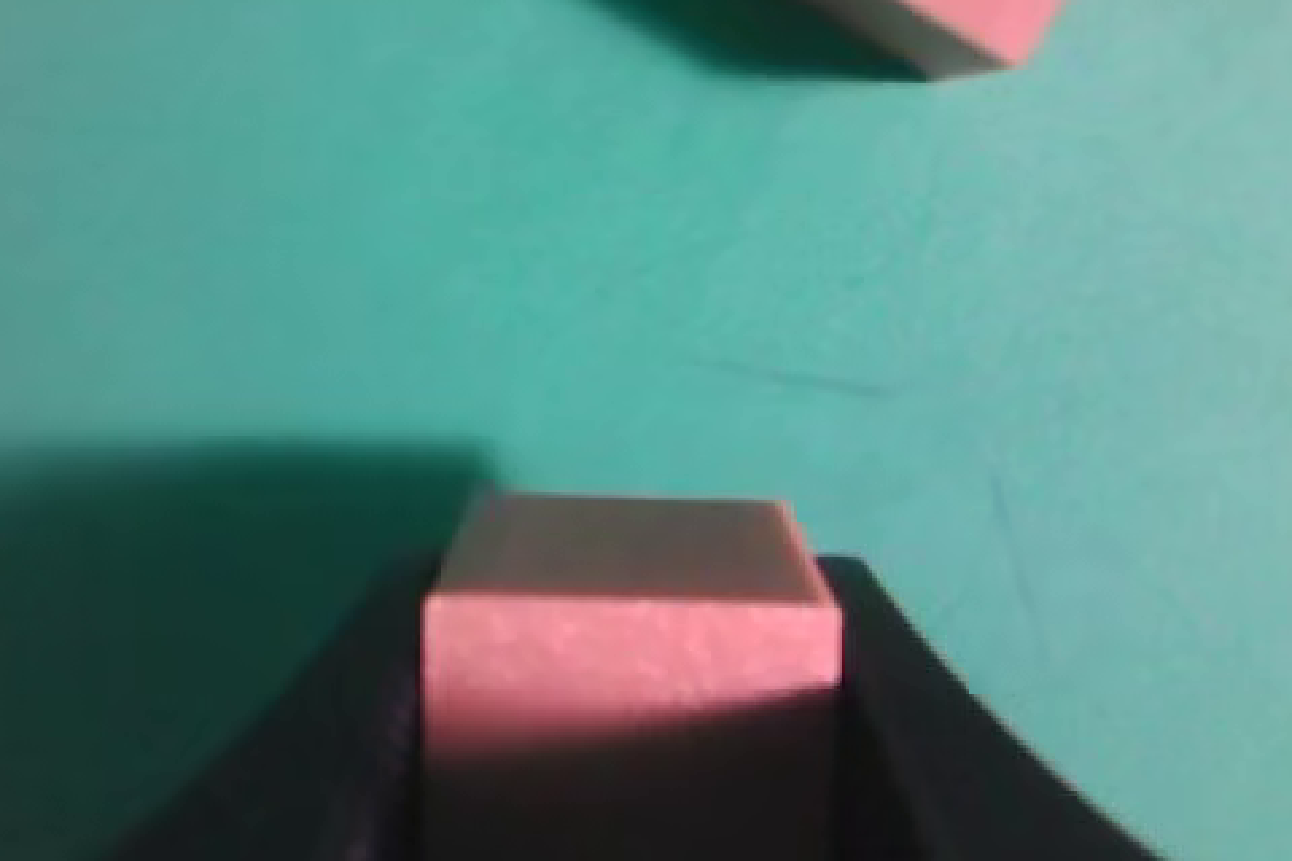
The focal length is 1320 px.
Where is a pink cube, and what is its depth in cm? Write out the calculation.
Pixel: (633, 655)
Edge pixels: (426, 723), (833, 723)
Apparent size = 833 − 426 = 407 px
Real size ≈ 3.0 cm
Depth = focal length × real size / apparent size = 1320 × 3.0 / 407 = 9.7 cm
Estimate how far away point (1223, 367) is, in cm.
15.6
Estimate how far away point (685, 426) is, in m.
0.153
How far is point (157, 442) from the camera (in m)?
0.151
